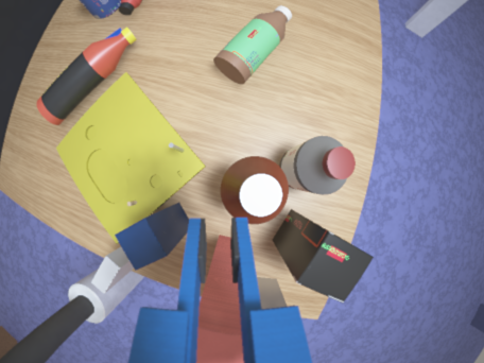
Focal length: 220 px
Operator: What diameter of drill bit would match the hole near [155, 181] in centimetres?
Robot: 2.0
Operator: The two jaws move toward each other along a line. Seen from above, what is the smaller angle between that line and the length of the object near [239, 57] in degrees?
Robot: 51
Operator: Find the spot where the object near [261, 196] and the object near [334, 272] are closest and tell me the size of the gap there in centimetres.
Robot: 4.1
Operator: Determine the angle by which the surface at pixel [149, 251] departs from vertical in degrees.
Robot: 90
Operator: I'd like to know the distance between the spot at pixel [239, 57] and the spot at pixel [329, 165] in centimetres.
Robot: 18.6
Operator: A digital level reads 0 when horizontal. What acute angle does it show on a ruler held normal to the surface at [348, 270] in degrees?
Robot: 90
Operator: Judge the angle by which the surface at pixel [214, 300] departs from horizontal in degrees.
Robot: 90
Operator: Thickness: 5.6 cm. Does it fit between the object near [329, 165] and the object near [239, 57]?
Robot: Yes
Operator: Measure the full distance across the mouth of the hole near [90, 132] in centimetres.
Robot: 2.5
